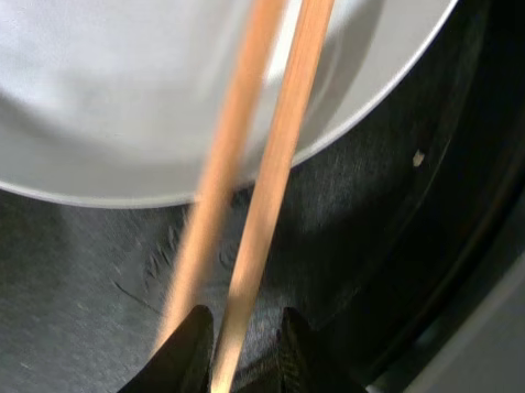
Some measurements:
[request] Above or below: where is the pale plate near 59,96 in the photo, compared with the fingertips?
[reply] Above.
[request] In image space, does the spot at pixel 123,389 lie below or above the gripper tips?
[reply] Below.
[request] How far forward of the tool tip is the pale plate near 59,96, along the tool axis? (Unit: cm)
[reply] 4.4 centimetres.
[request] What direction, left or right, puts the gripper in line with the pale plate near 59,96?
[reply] Left.
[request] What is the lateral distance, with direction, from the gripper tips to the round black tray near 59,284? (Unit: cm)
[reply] 6.6 centimetres to the left.
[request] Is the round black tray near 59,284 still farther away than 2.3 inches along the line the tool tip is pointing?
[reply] No.
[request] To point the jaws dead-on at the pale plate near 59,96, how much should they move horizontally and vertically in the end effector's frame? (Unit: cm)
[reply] 5.9 centimetres to the left, 5.2 centimetres up.
